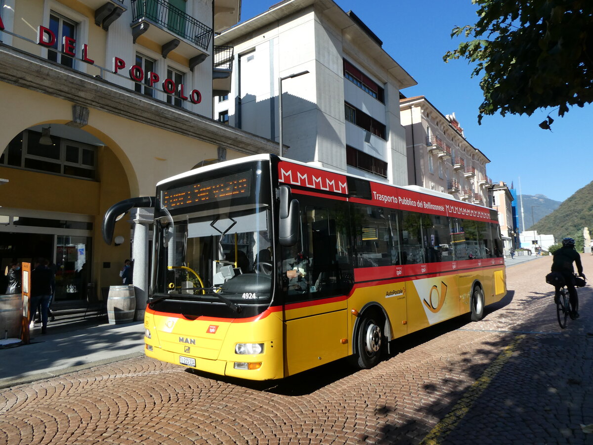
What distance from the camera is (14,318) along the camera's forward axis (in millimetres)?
8633

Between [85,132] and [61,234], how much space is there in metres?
3.78

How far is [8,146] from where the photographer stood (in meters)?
13.6

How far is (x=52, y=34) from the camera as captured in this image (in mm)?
10727

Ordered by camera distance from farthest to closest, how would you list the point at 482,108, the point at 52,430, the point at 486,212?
the point at 486,212 → the point at 482,108 → the point at 52,430

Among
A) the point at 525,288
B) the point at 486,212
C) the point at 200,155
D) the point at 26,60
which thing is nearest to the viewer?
the point at 26,60

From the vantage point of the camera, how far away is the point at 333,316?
5.50 metres

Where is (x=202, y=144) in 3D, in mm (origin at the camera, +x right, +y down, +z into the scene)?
(-3201, -2677, 14250)

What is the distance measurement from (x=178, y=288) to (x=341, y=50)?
790 inches

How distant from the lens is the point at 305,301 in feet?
16.8

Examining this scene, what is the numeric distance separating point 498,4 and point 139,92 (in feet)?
38.0

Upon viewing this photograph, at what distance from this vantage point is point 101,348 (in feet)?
27.3

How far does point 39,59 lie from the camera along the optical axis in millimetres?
9734

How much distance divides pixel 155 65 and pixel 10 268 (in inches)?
315

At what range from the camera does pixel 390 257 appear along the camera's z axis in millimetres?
6957

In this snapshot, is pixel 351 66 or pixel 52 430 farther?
pixel 351 66

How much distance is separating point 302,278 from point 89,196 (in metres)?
13.3

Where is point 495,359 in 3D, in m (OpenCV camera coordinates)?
(3.07, 2.11, 6.41)

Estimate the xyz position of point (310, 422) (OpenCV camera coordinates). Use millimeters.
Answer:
(143, 2037, 4238)

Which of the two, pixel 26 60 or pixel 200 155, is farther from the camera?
pixel 200 155

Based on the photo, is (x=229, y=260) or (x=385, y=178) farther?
(x=385, y=178)

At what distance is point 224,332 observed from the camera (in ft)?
15.7

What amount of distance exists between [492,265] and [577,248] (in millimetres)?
83600
